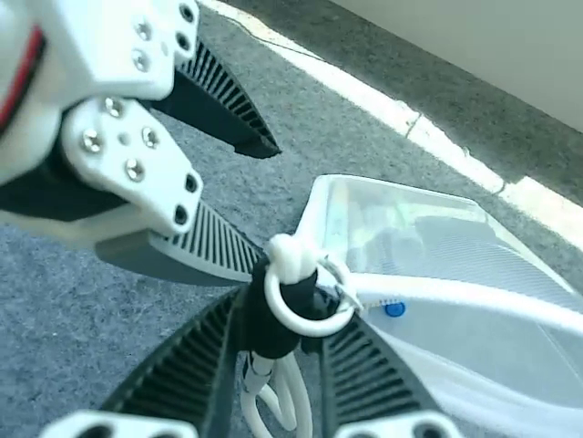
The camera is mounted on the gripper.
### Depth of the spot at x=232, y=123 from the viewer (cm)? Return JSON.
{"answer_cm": 15.2}

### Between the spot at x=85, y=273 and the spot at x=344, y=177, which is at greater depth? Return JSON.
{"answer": "spot at x=344, y=177"}

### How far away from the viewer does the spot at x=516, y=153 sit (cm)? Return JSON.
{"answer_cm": 38.6}

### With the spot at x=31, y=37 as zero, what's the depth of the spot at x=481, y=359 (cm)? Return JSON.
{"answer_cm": 17.7}

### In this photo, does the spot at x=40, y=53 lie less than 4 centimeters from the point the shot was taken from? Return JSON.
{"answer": false}

